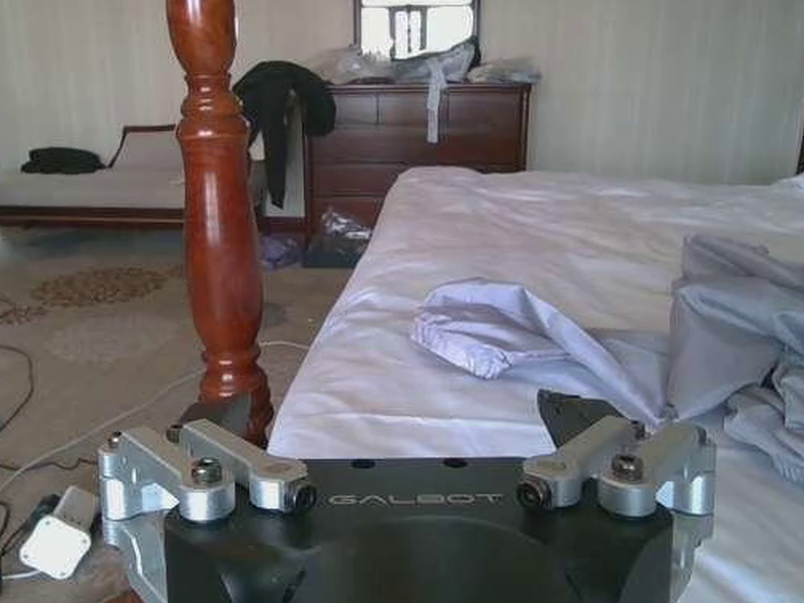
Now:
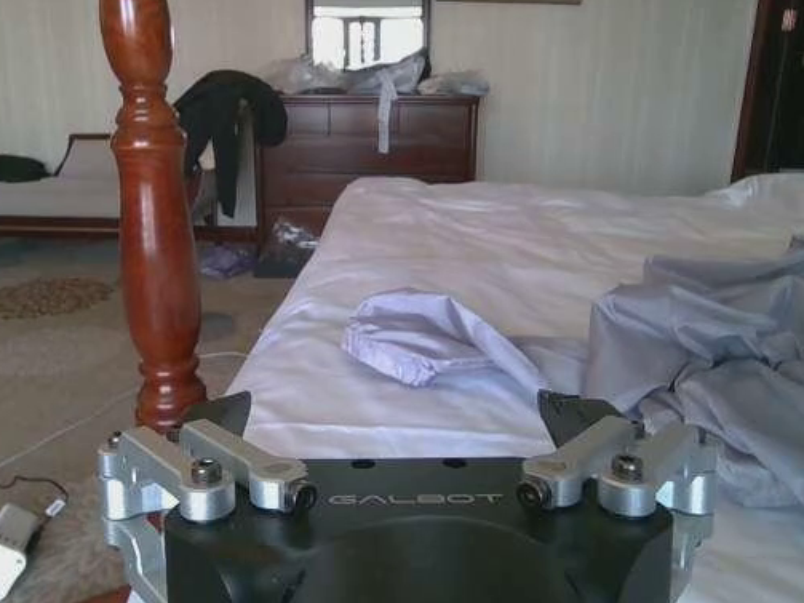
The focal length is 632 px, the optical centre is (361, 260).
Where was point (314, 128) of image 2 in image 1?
[362, 118]
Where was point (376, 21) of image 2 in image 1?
[423, 10]
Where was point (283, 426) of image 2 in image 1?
[357, 416]
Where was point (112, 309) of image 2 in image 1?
[165, 298]
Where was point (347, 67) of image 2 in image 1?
[395, 57]
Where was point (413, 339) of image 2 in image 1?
[484, 331]
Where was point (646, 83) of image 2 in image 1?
[707, 68]
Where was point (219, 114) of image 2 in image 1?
[269, 104]
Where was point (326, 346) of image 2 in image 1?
[394, 336]
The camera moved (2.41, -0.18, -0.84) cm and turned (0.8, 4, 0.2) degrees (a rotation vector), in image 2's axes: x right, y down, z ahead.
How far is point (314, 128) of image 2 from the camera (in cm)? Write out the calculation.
Match in image 1: (362, 118)
Lens distortion: small
With the camera's turn undone = (362, 118) rotated by (-0.8, -4, -0.2) degrees = (317, 127)
Shift in x = 317 - 314 = 3 px, too small to triangulate
Depth ~ 329.3 cm
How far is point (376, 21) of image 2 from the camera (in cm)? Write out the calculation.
Match in image 1: (423, 10)
Lens distortion: small
With the camera's turn undone = (423, 10) rotated by (-0.8, -4, -0.2) degrees = (378, 21)
Shift in x = 378 - 376 = 2 px, too small to triangulate
Depth ~ 356.2 cm
